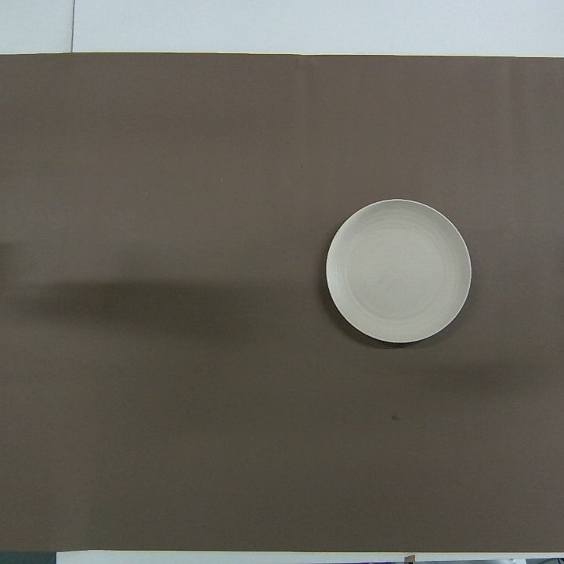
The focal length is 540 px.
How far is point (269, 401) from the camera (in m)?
0.839
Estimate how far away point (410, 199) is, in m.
0.856
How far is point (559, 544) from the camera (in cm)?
81.3
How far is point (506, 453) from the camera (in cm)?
82.6
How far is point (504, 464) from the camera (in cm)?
82.2
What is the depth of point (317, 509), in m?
0.816
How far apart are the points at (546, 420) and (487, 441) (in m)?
0.100
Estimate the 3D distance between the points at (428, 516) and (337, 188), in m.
0.530
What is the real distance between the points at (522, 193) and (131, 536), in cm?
81.8
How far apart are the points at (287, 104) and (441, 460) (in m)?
0.622
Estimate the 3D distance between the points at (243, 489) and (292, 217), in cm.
43.3
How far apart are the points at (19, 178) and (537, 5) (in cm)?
91.5
